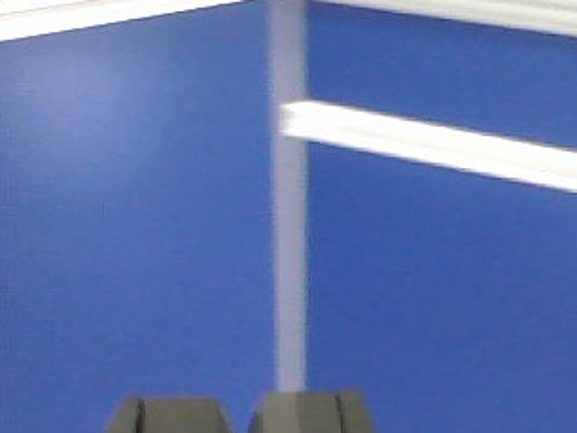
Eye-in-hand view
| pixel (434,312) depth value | 100.1 centimeters |
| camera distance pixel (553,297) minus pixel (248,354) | -20.3 centimeters |
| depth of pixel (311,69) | 89.0 centimeters |
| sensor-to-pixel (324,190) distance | 96.1 centimeters |
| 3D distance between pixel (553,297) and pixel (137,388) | 47.7 centimeters |
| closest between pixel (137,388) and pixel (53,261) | pixel (53,261) |
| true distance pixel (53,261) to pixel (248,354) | 30.0 centimeters |
